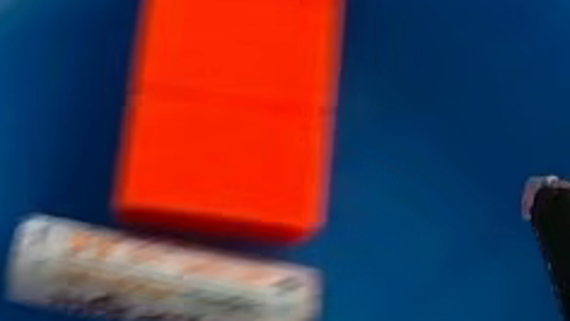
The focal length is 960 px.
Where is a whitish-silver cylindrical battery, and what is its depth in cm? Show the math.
Location: (68, 266)
Edge pixels: (9, 255), (317, 316)
Size in pixels = √((317 − 9)² + (316 − 255)²) = 314 px
Actual size ≈ 5.5 cm
Depth = focal length × actual size ÷ size in pixels = 960 × 5.5 ÷ 314 = 16.8 cm
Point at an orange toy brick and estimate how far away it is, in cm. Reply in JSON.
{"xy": [235, 80], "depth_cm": 16.9}
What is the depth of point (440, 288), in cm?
17.8
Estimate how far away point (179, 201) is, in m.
0.163
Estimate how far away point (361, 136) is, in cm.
18.6
